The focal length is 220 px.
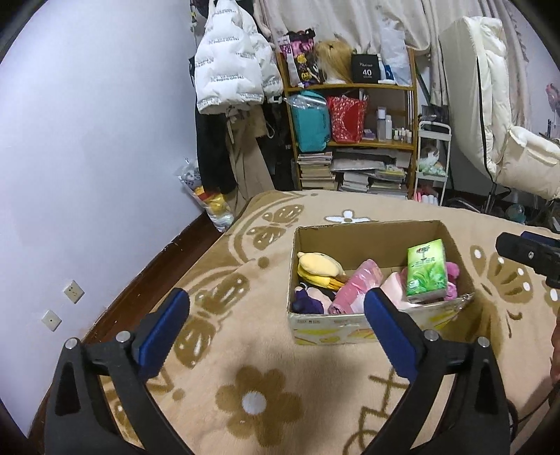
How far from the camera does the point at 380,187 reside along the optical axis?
115.1cm

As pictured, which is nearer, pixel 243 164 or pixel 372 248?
pixel 372 248

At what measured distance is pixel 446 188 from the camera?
115.3 centimetres

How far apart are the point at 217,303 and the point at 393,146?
1106mm

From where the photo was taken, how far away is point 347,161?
3.774 feet

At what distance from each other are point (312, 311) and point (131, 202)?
1.06 m

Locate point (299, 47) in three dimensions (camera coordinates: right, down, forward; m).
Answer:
(0.112, -0.887, 0.778)

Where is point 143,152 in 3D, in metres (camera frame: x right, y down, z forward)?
(-0.698, -0.397, 0.928)

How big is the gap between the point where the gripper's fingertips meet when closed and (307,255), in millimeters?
155

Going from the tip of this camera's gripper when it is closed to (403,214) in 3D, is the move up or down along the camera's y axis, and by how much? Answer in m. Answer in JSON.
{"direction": "up", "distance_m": 0.072}

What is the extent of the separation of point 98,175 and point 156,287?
2.261 feet

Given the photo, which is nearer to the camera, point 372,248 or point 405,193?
point 372,248

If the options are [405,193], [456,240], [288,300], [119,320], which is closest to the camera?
[288,300]

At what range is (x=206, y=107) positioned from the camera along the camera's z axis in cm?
74.6

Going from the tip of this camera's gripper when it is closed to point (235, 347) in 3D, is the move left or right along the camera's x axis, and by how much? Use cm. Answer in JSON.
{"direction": "left", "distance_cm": 6.3}

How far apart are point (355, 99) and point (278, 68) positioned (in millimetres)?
424

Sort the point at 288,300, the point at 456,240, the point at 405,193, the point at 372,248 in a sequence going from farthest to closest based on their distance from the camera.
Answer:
the point at 405,193, the point at 456,240, the point at 372,248, the point at 288,300

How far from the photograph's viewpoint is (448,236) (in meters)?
0.25

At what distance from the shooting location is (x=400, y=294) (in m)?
0.24

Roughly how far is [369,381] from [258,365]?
0.528ft

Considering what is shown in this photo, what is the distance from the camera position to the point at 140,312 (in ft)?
3.04

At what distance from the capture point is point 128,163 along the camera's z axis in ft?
2.83

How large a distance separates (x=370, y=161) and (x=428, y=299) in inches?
42.41

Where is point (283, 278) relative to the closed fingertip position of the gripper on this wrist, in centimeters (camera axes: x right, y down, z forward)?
(1.2, 5.8, 25.9)

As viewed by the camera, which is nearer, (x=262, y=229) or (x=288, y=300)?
(x=288, y=300)

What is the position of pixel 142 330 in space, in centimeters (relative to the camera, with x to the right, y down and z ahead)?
(-5.3, 4.1, 6.6)

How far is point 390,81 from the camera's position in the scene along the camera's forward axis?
30.43 inches
